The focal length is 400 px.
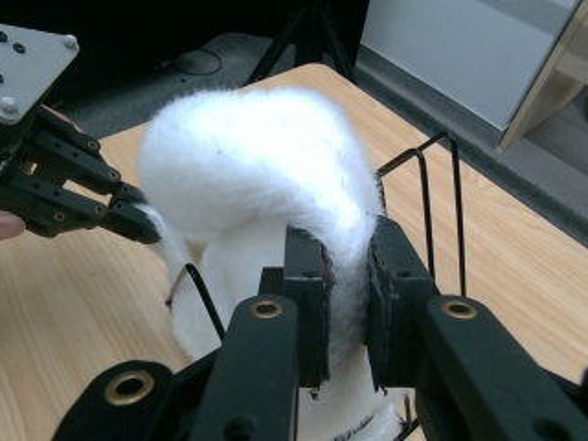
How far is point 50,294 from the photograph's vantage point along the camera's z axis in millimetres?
334

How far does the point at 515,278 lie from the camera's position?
369 millimetres

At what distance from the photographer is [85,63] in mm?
1268

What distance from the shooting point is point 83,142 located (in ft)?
0.799

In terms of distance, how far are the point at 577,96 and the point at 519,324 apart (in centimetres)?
174.3

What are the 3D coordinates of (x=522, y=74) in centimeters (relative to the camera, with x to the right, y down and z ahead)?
(71.6, -45.7, 122.0)

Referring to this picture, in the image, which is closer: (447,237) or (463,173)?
(447,237)

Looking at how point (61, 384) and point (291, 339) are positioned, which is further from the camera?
point (61, 384)

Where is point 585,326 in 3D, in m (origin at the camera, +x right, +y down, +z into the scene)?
(0.256, 0.093, 0.341)

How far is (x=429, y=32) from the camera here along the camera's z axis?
55.13 inches

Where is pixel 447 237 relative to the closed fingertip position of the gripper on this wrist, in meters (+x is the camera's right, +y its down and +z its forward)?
(0.141, 0.011, 0.282)

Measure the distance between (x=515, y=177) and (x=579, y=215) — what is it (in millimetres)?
221

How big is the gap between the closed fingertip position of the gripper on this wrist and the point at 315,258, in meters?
0.027

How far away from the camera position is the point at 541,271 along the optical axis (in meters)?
0.375

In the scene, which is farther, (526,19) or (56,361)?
(526,19)

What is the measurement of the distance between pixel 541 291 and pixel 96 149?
383mm

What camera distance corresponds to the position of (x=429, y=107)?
4.936 ft

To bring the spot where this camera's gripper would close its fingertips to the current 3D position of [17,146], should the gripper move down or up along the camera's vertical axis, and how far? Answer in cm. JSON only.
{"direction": "up", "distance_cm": 4.5}

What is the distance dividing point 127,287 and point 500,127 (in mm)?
1386

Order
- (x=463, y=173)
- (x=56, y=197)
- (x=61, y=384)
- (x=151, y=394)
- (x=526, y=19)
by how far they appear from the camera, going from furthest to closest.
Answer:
(x=526, y=19) → (x=463, y=173) → (x=61, y=384) → (x=56, y=197) → (x=151, y=394)

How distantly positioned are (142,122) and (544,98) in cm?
136.5

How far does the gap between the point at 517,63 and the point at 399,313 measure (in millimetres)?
1416

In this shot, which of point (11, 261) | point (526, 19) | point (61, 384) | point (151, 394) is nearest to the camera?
point (151, 394)

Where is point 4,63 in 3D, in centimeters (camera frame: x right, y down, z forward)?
(-12.2, -6.6, 17.1)

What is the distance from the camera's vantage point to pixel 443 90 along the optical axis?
147.0 cm

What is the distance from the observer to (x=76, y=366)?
29.9cm

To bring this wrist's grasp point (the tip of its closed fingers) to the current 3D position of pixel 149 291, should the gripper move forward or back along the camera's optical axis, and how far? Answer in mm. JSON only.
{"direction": "forward", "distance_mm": 229}
